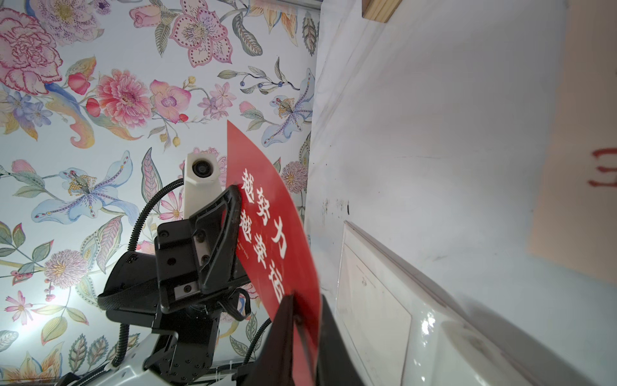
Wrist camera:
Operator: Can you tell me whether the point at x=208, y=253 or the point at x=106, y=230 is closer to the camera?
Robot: The point at x=208, y=253
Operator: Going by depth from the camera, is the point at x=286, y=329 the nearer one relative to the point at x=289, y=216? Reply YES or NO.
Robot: YES
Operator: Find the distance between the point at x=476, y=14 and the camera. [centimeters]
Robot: 14 centimetres
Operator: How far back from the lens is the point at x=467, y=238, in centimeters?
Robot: 14 centimetres
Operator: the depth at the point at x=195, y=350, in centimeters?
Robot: 23 centimetres
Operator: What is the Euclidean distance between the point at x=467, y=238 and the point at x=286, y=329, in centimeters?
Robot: 13 centimetres
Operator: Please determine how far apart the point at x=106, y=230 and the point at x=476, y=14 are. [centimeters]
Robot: 78 centimetres
